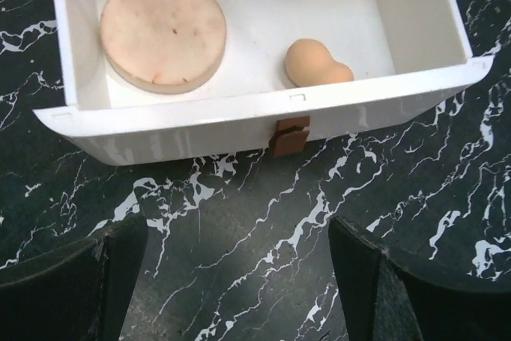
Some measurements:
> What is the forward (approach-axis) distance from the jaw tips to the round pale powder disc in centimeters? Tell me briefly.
14.7 cm forward.
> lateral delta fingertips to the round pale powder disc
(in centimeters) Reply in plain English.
5.4 cm left to line up with the round pale powder disc.
